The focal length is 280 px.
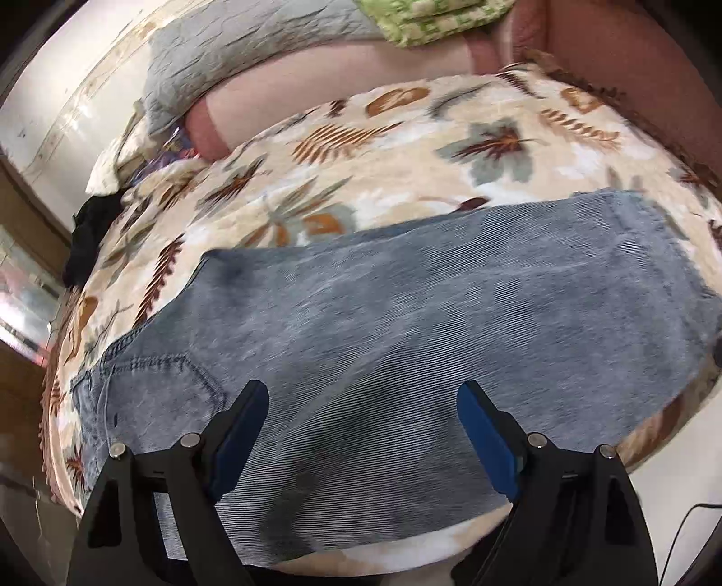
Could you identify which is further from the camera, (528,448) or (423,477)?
(423,477)

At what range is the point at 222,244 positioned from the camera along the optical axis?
290 millimetres

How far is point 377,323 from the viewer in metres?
0.159

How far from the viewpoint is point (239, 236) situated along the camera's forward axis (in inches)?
11.32

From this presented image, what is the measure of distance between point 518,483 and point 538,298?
115mm

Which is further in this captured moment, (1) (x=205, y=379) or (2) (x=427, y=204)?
(2) (x=427, y=204)

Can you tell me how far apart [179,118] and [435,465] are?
800mm

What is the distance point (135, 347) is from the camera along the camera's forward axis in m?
0.190

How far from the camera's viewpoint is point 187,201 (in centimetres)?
41.6

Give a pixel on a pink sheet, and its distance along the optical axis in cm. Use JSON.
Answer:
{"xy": [325, 76], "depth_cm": 43.5}

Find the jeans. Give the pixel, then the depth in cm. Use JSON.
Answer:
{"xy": [406, 325], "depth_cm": 15.4}

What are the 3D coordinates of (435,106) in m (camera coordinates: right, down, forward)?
(0.120, -0.324, 0.341)

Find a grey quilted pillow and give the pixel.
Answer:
[235,49]

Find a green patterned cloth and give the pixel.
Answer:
(432, 17)

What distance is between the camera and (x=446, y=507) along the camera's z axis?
0.110m

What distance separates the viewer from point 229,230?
0.300m

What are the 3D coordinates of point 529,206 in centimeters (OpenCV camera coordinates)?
(12.1, -7.4, 16.0)

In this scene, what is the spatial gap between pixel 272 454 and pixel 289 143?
1.493 feet

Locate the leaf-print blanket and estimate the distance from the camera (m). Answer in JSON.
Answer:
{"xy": [384, 149], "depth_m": 0.298}

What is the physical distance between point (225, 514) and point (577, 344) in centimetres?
22.8

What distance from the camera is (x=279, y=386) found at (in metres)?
0.157

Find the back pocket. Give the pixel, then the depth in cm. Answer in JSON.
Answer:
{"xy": [180, 383], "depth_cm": 17.3}

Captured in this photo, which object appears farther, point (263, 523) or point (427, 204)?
point (427, 204)
